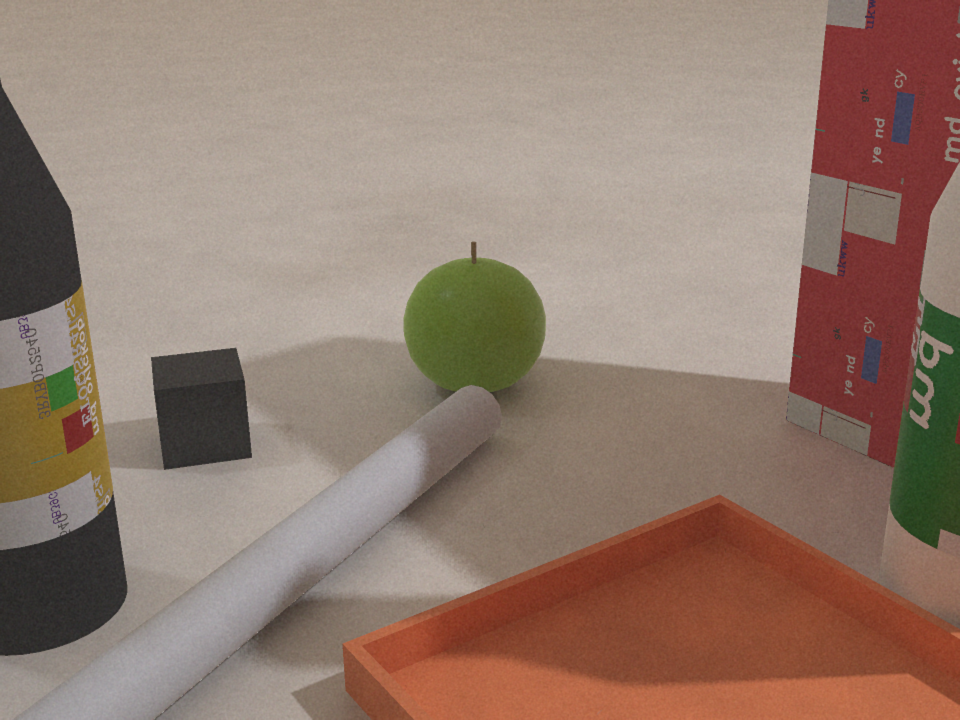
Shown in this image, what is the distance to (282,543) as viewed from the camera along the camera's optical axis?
15.63 inches

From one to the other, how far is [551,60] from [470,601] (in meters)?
1.260

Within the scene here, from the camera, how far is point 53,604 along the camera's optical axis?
38.0 cm

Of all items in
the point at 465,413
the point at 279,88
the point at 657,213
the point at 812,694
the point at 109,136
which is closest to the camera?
the point at 812,694

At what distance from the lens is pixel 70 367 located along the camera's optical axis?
36.3cm

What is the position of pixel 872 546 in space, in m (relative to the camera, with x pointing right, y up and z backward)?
(0.147, -0.070, -0.438)

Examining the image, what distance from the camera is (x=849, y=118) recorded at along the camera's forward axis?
0.470m

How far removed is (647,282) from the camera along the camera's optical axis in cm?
71.7

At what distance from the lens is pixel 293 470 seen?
1.633ft

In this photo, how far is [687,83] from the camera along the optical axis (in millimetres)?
1369

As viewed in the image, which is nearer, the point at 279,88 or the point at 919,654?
the point at 919,654

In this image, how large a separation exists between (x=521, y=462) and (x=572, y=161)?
55.8cm

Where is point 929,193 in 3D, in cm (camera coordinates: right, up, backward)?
(17.2, 6.4, -44.8)

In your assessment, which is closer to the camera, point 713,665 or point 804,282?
point 713,665

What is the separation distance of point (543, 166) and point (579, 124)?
0.180m

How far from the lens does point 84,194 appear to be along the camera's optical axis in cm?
92.7

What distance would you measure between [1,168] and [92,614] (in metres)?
0.151

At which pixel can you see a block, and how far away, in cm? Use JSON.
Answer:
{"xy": [201, 408], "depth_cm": 49.4}
